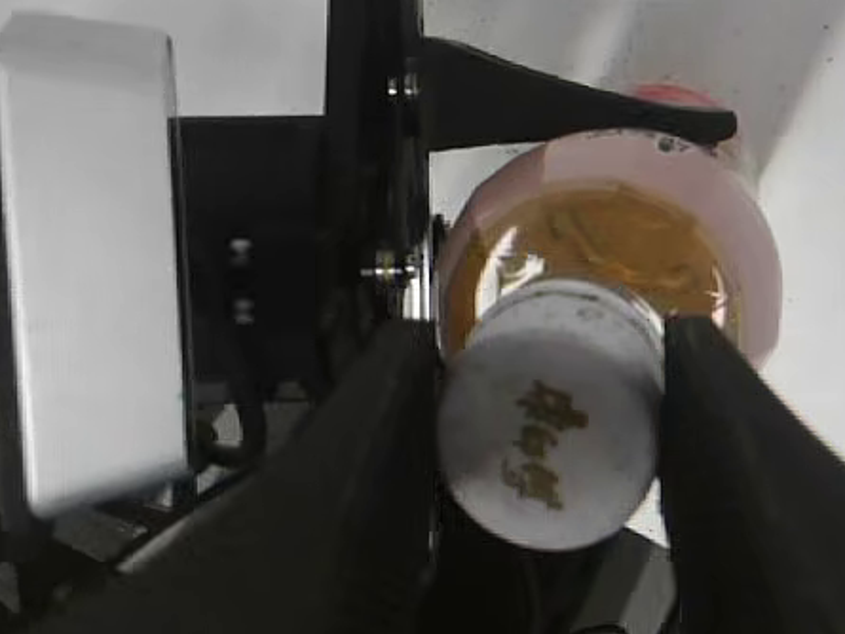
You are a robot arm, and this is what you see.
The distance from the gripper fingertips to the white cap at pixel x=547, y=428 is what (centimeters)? 1.7 cm
